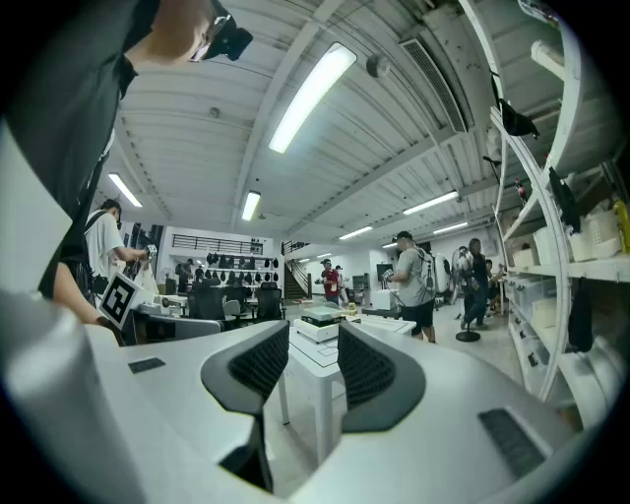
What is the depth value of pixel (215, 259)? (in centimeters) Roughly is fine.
~327 cm
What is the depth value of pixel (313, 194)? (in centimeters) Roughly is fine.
~299 cm
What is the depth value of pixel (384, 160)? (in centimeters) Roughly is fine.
~204 cm
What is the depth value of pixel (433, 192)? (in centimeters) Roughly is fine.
~273 cm
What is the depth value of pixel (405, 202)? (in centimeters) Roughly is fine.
~324 cm
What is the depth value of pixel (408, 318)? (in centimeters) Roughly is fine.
~162 cm
